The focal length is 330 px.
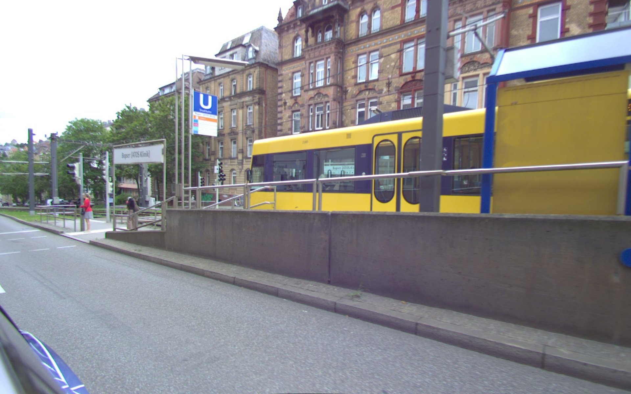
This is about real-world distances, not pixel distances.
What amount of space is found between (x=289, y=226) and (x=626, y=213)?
13.4 feet

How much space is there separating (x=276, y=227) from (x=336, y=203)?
3.31m

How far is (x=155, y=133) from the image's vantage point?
129ft

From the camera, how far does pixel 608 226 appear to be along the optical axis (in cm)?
286

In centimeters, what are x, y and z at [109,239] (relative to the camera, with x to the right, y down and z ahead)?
(-682, 145, 1114)

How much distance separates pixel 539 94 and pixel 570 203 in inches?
44.9

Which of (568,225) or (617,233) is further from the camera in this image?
(568,225)

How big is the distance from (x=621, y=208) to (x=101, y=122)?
64415mm

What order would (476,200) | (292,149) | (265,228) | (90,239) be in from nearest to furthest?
(265,228), (476,200), (292,149), (90,239)

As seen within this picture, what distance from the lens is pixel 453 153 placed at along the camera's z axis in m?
6.90

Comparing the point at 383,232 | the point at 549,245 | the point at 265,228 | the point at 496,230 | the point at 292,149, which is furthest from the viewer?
the point at 292,149

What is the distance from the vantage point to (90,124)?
53.2 metres

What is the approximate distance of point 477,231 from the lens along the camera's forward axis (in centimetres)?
356

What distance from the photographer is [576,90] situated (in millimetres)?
3267

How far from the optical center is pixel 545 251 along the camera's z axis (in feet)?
10.4

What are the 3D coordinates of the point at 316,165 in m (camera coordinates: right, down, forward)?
(0.22, -1.11, 12.42)

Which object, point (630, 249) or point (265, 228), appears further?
point (265, 228)

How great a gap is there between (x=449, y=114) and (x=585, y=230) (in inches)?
174

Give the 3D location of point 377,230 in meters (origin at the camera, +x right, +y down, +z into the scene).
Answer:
(0.89, 0.45, 4.34)

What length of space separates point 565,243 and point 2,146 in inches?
2305

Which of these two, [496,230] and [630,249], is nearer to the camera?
[630,249]

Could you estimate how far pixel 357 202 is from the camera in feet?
27.6

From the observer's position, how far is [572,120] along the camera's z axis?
3.28 metres
